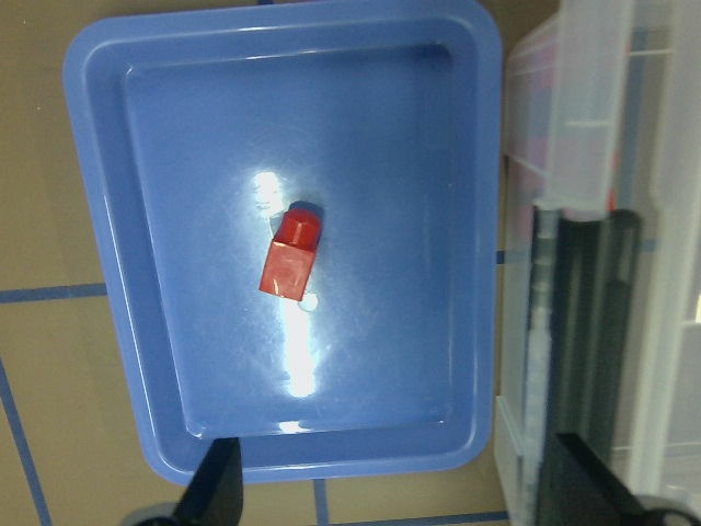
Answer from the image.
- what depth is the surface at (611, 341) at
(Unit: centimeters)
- 20.3 centimeters.
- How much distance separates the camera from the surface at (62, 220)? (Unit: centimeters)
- 35.6 centimeters.
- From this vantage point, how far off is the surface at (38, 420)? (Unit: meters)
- 0.405 meters.
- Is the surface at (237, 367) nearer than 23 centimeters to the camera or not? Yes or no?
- No.
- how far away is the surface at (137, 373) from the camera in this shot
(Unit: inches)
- 14.2 inches.
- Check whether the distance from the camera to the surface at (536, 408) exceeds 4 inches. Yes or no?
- Yes.
